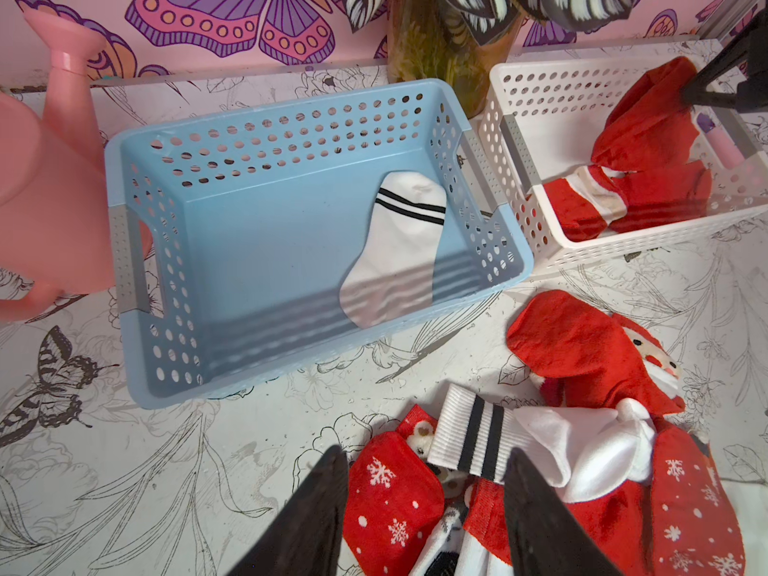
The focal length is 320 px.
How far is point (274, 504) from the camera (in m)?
0.26
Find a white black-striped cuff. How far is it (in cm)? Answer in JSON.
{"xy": [474, 439], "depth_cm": 26.1}
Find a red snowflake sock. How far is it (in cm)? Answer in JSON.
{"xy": [390, 498], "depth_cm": 24.9}
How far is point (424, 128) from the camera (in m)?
0.37
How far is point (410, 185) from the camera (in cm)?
36.1
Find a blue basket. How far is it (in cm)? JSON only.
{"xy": [281, 107], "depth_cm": 28.7}
